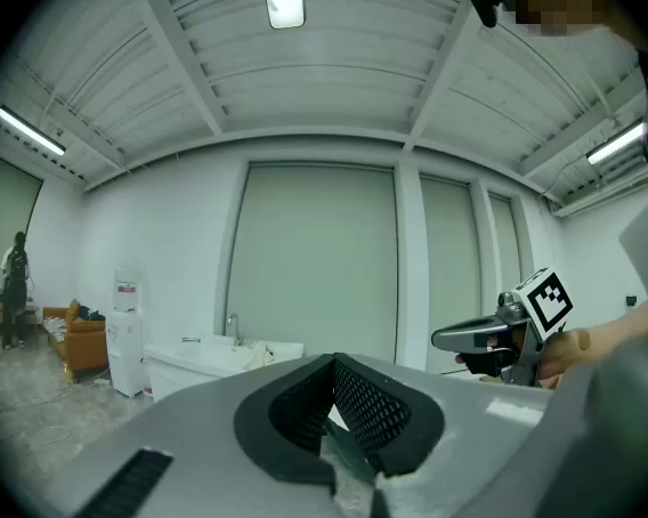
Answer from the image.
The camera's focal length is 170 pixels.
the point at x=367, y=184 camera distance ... 63 inches
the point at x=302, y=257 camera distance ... 58 inches
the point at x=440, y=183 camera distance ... 61 inches
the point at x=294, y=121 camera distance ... 53 inches
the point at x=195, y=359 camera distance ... 38 inches
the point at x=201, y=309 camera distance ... 51 inches
